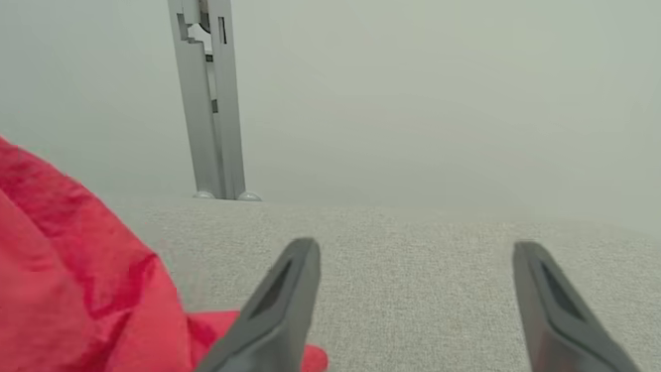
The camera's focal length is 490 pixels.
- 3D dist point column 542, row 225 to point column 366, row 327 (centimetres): 24.1
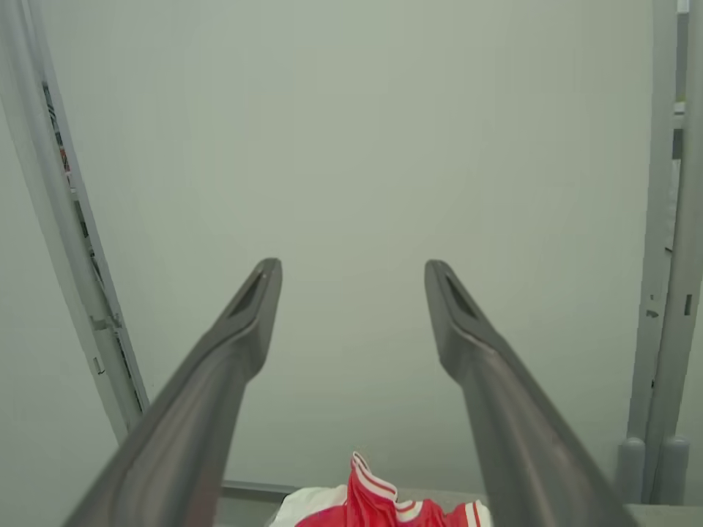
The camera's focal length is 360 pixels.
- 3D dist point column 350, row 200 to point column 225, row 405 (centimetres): 51.9
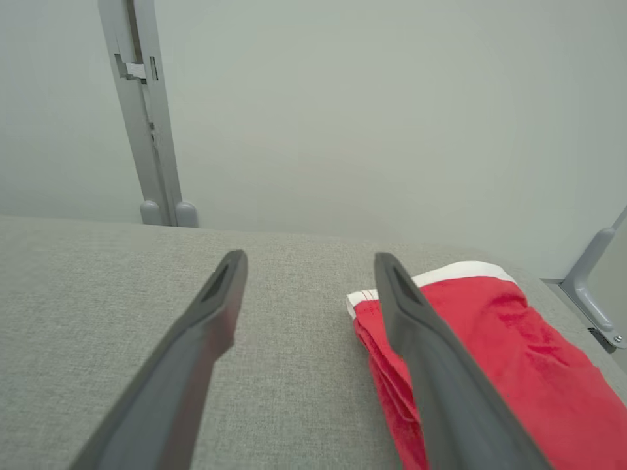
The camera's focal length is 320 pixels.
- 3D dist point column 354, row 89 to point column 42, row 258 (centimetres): 48.9
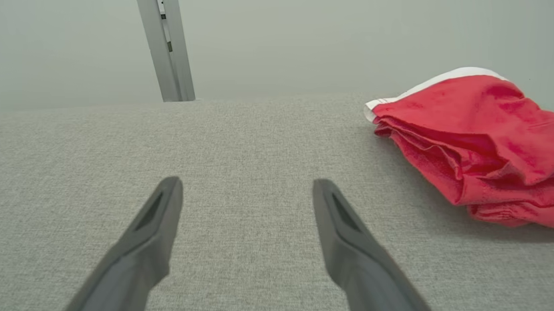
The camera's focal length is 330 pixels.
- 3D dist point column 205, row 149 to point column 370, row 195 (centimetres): 15.3
